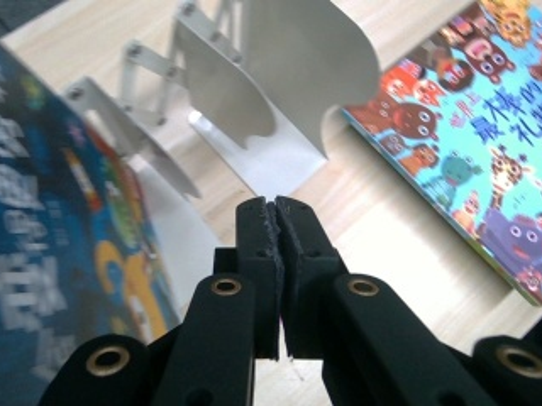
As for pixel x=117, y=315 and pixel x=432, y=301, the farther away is pixel x=432, y=301.
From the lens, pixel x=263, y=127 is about 294mm away.
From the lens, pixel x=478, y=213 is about 368mm away.
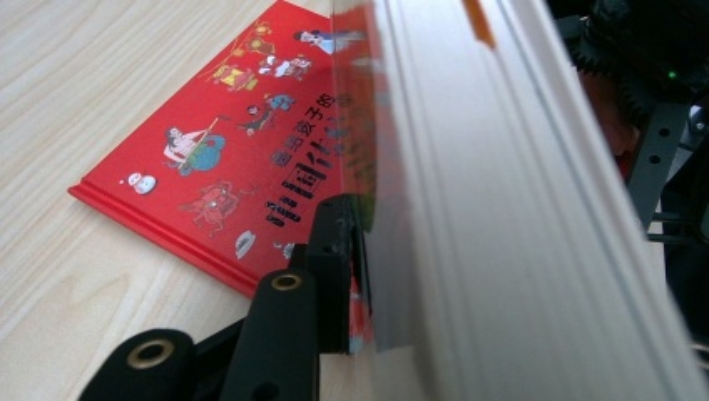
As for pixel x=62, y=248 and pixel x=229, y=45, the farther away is pixel x=229, y=45.
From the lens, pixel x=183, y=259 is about 157mm away.
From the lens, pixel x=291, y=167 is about 179mm away.
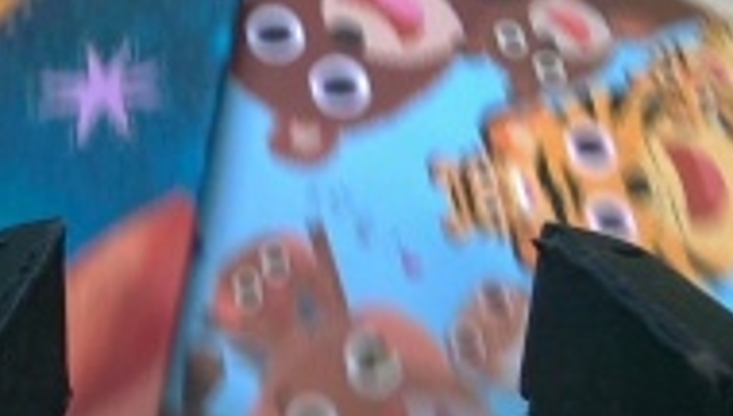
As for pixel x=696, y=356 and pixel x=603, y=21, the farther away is pixel x=603, y=21.
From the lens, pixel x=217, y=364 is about 130mm away.
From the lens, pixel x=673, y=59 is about 171mm away.
